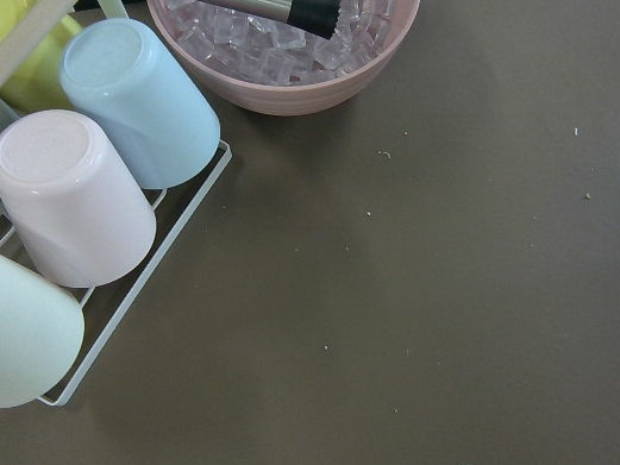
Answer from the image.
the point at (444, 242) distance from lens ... 43 cm
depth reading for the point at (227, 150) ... 44 cm
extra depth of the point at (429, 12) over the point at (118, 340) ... 10 cm
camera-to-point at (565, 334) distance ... 41 cm
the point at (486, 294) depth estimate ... 41 cm
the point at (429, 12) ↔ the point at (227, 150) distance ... 23 cm
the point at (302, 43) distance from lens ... 42 cm
